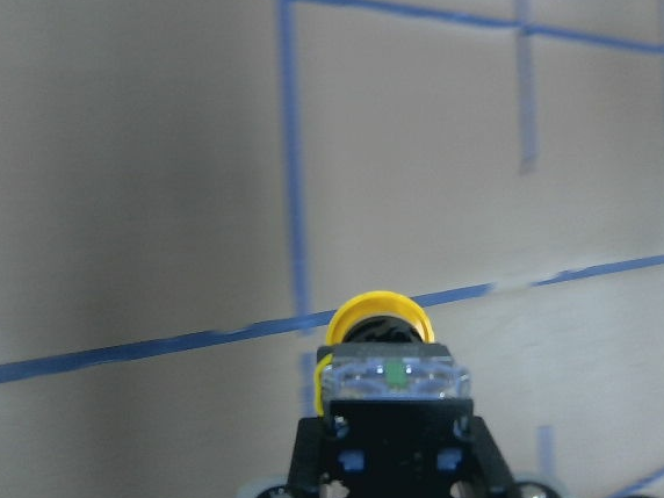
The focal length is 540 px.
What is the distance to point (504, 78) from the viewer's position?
430 millimetres

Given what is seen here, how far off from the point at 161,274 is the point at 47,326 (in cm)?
6.7

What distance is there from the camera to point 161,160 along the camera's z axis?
0.330 meters

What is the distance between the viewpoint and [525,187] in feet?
1.427

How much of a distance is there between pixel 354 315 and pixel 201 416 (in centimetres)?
18.9

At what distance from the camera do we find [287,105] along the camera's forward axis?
36.1 cm

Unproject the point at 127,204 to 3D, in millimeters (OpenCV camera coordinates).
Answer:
(-121, -26, 322)

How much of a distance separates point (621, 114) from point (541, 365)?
23.8 centimetres

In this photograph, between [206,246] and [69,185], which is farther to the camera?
[206,246]

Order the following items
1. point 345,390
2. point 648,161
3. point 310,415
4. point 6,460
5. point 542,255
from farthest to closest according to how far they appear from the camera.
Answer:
point 648,161
point 542,255
point 310,415
point 6,460
point 345,390

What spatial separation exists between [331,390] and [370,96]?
28.8 centimetres

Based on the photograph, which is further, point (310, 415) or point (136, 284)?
point (310, 415)

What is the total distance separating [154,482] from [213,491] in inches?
1.41

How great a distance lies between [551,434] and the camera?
0.436 meters

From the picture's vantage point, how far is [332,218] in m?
0.370

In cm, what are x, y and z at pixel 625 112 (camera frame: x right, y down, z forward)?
(26.5, -12.4, 48.0)

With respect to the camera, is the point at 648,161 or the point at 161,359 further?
the point at 648,161

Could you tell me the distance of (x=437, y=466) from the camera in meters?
0.134

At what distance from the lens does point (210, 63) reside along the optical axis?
1.125ft

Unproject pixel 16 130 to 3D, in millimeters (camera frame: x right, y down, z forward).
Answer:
(-174, -65, 303)

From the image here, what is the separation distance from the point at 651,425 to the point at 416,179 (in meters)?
0.325

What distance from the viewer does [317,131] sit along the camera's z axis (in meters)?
0.369

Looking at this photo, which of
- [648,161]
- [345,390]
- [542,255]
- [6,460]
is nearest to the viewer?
[345,390]
